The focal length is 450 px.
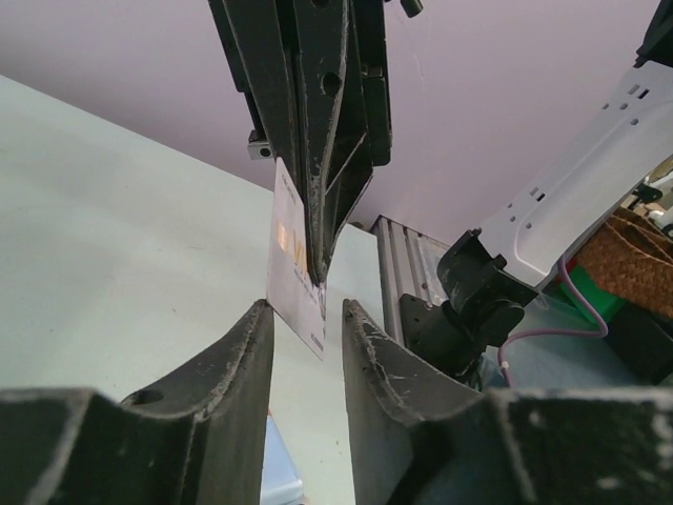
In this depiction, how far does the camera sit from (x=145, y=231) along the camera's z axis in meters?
0.468

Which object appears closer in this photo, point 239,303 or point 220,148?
point 239,303

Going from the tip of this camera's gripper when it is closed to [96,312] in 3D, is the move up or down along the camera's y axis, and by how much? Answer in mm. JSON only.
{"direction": "down", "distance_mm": 32}

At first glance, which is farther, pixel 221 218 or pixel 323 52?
pixel 221 218

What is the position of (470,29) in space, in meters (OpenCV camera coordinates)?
(0.181, -0.302, 0.622)

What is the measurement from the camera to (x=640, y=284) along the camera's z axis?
2.289 ft

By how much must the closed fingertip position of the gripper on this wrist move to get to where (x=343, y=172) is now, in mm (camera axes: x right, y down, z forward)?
(13, -58, 73)

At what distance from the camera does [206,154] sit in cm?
71.3

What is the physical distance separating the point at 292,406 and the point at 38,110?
498mm

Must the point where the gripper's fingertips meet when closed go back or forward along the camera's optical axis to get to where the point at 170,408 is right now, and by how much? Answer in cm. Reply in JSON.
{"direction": "back", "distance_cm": 8.4}

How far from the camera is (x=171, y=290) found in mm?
421

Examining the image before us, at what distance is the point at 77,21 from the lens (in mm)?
610

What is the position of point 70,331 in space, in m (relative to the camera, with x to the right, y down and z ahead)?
(-0.206, 0.062, 0.337)

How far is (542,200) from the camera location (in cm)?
40.8

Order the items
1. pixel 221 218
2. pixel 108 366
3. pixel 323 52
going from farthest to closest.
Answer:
pixel 221 218 > pixel 108 366 > pixel 323 52

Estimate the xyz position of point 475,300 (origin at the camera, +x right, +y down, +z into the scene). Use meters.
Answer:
(0.130, 0.045, 0.430)

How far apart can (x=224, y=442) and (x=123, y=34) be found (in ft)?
2.331

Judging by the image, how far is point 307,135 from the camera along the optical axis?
0.188 metres

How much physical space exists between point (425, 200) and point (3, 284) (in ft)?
1.961

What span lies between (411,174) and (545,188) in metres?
0.339

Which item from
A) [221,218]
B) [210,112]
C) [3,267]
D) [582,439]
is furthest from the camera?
[210,112]

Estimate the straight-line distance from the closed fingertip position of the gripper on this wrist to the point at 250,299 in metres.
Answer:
0.324

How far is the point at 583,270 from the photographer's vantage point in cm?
74.5

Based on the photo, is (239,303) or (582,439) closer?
(582,439)

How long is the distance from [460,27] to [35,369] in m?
0.627

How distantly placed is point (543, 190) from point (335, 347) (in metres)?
0.245

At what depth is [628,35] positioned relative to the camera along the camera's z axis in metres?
0.625
